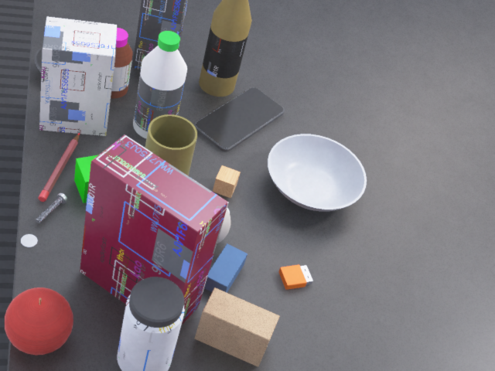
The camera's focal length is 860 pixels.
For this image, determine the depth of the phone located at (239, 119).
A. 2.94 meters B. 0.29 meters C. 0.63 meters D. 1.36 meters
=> D
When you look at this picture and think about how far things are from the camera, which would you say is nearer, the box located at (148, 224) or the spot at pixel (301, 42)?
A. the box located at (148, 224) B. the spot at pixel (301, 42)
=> A
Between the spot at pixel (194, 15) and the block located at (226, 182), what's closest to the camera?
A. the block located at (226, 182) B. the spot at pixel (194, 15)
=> A
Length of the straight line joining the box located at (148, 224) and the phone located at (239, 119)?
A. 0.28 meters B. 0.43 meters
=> B
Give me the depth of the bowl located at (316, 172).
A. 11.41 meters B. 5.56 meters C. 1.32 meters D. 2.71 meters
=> C
